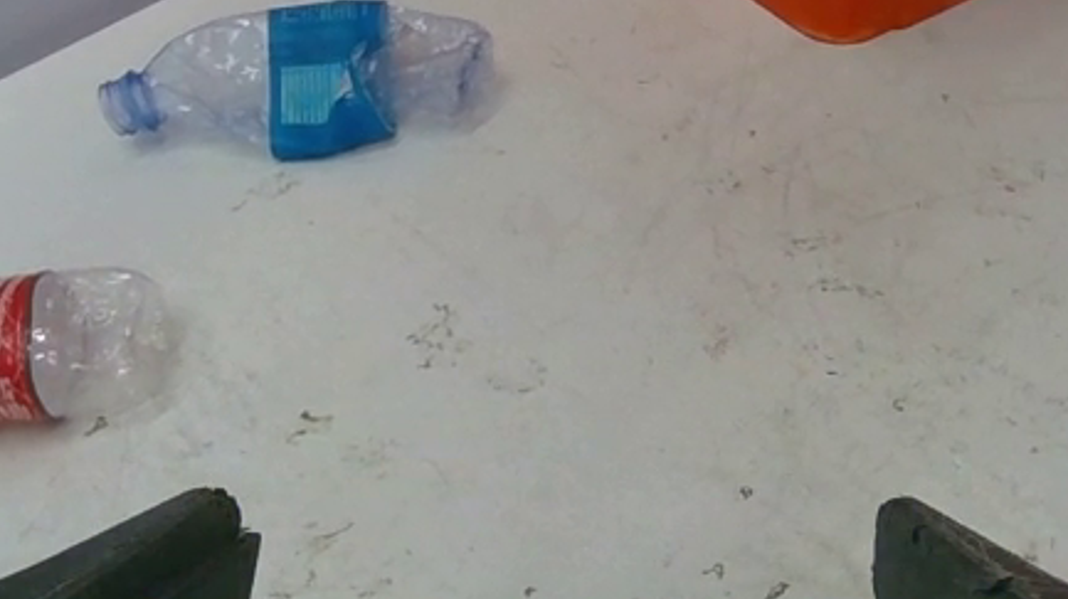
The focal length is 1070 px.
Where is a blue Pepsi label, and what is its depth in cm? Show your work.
Location: (331, 114)
Endpoints: (270, 84), (380, 75)
Span in the image = sqrt((380 - 270)^2 + (84 - 75)^2) = 110 px
Actual span: about 6.0 cm
Distance from the camera = focal length * actual span / span in the image = 1070 * 6.0 / 110 = 58.4 cm
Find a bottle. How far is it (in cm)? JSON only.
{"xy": [11, 348], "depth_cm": 43.2}
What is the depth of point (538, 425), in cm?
45.2
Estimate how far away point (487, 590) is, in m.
0.407
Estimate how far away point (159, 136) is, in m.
0.584
